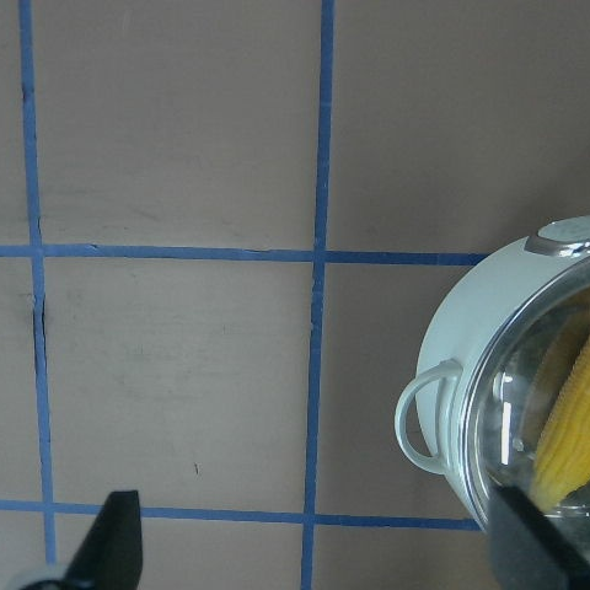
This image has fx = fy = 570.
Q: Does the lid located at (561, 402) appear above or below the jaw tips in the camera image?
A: In the camera image, the lid located at (561, 402) is above the jaw tips.
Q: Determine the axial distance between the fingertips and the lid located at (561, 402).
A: The lid located at (561, 402) is 24.8 cm ahead.
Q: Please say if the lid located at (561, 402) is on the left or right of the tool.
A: I'd say right.
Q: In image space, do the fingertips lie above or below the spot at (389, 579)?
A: The fingertips appear above the spot at (389, 579) in the image.
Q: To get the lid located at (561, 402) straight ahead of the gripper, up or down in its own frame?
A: Shift down.
